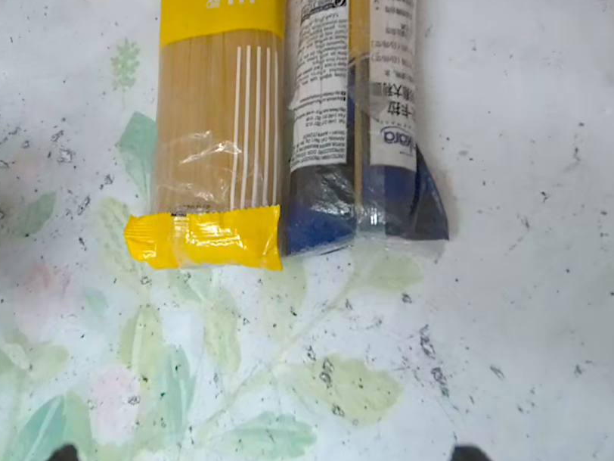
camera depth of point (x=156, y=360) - 11 inches
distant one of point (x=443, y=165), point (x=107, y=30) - point (x=107, y=30)
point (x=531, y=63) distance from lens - 11 inches
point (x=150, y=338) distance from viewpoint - 11 inches
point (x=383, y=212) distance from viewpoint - 10 inches
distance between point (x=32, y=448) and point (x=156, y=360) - 3 inches
